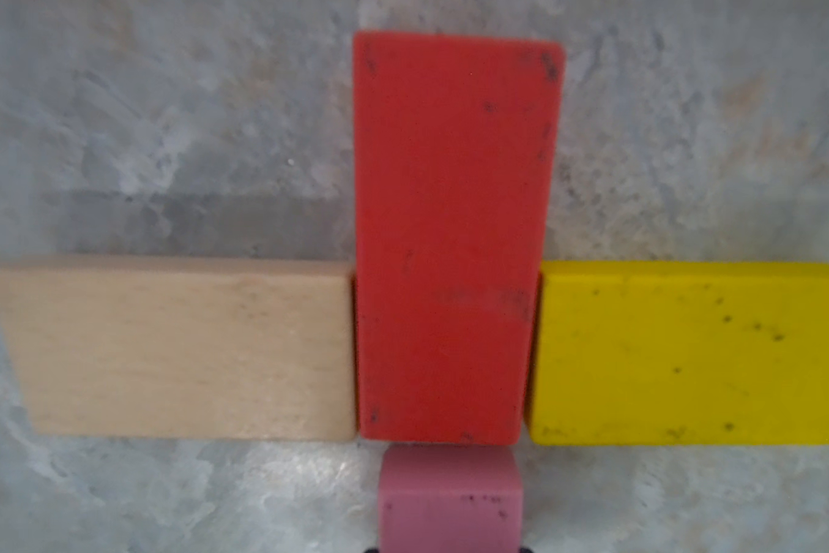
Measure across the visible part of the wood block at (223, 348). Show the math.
Actual size ~ 6.0 cm
Edge pixels: (5, 344), (353, 351)
Size in the image = sqrt((353 - 5)**2 + (351 - 344)**2) = 348 px
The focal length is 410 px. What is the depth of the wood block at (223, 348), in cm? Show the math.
Distance from the camera = focal length * actual size / size in the image = 410 * 6.0 / 348 = 7.1 cm
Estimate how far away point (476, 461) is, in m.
0.085
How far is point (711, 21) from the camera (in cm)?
7.1
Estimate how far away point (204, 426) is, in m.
0.077
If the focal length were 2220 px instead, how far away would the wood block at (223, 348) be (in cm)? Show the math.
Distance from the camera = focal length * actual size / size in the image = 2220 * 6.0 / 348 = 38.3 cm
